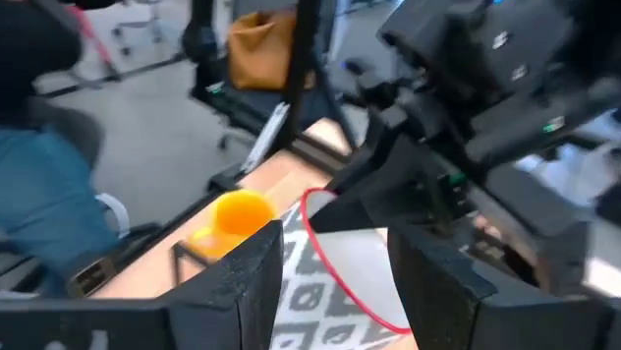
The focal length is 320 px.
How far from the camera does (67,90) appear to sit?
6.046ft

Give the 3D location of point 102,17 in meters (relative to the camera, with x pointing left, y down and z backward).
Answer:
(1.612, -1.223, -2.421)

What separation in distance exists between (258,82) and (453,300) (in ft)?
3.724

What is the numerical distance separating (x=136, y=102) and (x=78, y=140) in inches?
49.92

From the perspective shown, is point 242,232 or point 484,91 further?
point 242,232

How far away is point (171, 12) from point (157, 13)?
11.3cm

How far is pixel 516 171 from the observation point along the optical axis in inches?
5.04

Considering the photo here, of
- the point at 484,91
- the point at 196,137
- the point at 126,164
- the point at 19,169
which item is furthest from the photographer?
the point at 196,137

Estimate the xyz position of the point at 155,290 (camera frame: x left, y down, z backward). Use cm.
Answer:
(21.1, 15.7, -42.7)

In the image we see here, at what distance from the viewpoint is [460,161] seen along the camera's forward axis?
164 mm

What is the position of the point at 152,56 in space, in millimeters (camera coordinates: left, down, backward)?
(1140, -855, -2266)

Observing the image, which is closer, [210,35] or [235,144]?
[210,35]

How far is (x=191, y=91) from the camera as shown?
781 millimetres

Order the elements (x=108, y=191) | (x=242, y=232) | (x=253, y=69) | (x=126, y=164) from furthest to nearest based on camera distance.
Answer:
(x=126, y=164)
(x=108, y=191)
(x=253, y=69)
(x=242, y=232)

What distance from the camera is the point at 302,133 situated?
0.725 m

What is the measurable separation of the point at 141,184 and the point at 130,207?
0.479ft

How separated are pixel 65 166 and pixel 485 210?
799mm

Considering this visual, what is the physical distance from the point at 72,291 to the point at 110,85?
201.6 centimetres

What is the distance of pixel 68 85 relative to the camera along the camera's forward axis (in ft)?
6.143

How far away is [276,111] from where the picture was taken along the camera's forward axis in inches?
26.48

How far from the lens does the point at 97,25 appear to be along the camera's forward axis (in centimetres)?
235.3

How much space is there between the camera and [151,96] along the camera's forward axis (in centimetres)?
198.2

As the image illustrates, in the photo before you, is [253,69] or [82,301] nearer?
[82,301]
